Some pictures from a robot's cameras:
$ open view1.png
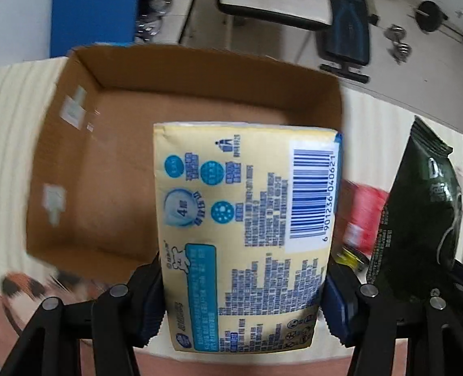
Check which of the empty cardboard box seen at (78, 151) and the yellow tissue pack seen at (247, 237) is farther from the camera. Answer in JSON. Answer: {"estimate": "empty cardboard box"}
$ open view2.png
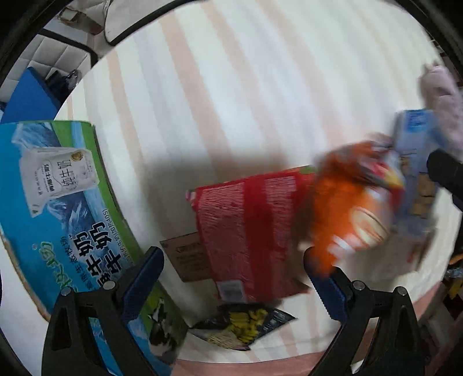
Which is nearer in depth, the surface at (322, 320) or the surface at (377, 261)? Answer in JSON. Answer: {"estimate": "surface at (377, 261)"}
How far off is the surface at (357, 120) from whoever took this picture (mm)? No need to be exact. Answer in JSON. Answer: {"estimate_mm": 93}
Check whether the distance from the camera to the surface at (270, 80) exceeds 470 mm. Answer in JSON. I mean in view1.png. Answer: {"estimate": false}
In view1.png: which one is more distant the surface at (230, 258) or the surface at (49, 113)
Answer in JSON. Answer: {"estimate": "surface at (49, 113)"}
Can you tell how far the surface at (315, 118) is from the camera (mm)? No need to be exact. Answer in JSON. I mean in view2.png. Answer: {"estimate_mm": 99}
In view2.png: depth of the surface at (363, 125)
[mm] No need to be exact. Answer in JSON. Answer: {"estimate_mm": 94}
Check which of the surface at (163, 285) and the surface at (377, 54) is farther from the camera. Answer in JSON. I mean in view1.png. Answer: {"estimate": "surface at (377, 54)"}
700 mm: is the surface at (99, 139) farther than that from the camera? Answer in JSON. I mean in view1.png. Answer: {"estimate": false}
